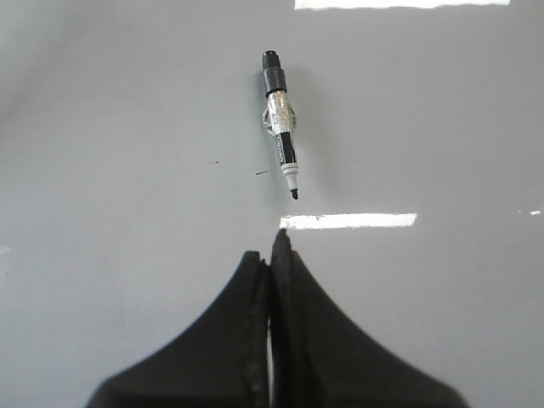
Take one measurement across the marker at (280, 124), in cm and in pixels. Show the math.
True span: about 2.8 cm
Endpoints: (265, 125), (295, 124)
Span in pixels = sqrt((295 - 265)^2 + (125 - 124)^2) = 30 px
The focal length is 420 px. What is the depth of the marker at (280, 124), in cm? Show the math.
Depth = focal length * true span / span in pixels = 420 * 2.8 / 30 = 39.2 cm
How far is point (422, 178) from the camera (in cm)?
37.9
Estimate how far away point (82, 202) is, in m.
0.365
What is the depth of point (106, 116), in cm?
38.1
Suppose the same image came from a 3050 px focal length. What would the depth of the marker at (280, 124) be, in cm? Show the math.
Depth = focal length * true span / span in pixels = 3050 * 2.8 / 30 = 284.7 cm
